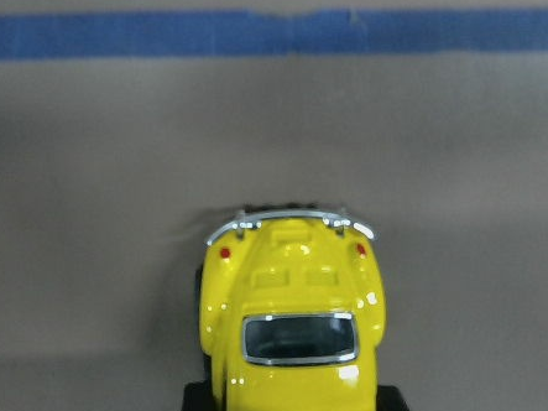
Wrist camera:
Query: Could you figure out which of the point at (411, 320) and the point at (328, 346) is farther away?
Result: The point at (411, 320) is further away.
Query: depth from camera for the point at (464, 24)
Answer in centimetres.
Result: Approximately 13.9 cm.
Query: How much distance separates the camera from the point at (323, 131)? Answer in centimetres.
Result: It's roughly 14.4 cm from the lens.
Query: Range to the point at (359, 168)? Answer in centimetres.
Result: 14.8 cm or so.
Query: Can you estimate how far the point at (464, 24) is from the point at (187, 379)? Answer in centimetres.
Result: Close to 11.9 cm.
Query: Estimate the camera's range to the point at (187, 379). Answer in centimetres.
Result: Roughly 16.4 cm.
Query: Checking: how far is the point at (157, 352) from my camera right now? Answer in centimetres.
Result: Roughly 16.0 cm.
